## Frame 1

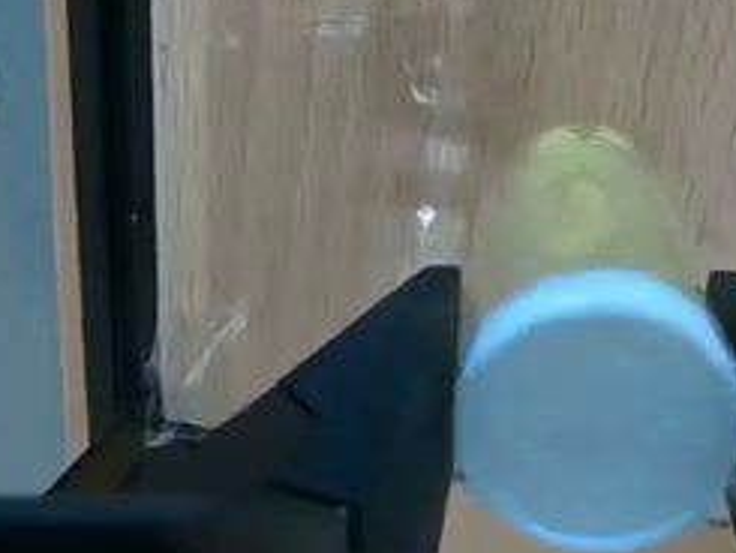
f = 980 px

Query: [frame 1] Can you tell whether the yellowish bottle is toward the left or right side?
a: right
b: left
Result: a
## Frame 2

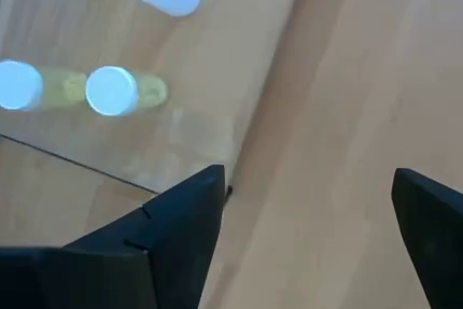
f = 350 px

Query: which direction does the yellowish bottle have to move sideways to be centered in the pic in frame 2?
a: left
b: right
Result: b
